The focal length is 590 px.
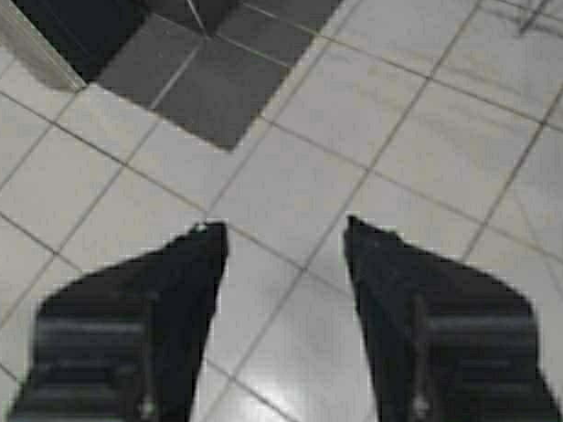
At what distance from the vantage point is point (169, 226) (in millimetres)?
1402

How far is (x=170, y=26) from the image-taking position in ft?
5.29

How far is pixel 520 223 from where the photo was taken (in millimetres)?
1215

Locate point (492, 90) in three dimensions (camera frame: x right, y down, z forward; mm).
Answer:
(484, -277, 1337)

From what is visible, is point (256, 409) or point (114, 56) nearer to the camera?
point (256, 409)

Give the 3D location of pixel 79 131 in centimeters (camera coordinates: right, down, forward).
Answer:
(-52.6, -20.9, 155.9)

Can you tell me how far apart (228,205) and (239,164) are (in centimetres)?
10.7

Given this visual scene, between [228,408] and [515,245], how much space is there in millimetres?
677

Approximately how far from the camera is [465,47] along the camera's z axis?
139.5cm

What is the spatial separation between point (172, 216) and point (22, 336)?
1.417 feet

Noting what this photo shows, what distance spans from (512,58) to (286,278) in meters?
0.74

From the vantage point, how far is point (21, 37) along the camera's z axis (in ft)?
4.60

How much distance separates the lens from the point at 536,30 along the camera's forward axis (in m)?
1.37

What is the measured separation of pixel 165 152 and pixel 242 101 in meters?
0.23

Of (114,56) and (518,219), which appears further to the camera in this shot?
(114,56)

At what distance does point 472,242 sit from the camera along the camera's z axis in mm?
1223

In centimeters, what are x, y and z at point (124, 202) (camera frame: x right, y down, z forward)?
(-37.9, -2.1, 144.7)

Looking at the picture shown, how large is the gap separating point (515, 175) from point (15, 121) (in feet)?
4.19

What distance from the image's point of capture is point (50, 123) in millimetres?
1585

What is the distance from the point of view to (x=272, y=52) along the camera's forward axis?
1.51 metres
